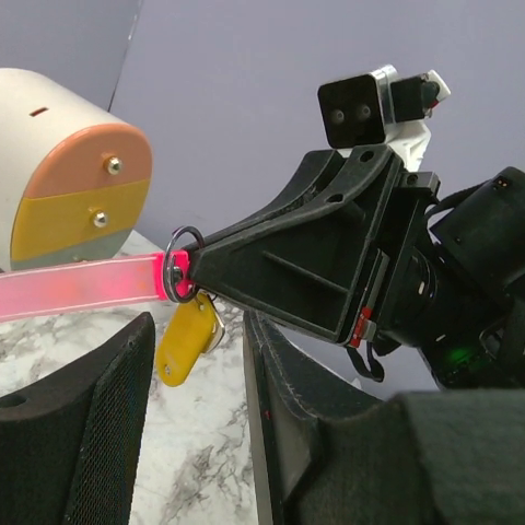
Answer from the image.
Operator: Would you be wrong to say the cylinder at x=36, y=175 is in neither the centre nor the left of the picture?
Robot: yes
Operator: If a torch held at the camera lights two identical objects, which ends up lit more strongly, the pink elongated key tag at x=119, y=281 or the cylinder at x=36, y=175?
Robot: the pink elongated key tag
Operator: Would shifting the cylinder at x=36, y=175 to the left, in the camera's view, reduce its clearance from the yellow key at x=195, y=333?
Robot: no
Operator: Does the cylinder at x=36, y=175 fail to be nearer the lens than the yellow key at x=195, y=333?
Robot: yes
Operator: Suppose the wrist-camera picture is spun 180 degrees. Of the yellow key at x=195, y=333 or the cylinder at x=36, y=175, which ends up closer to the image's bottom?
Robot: the cylinder
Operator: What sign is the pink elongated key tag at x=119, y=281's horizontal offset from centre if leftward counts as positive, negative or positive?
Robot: positive
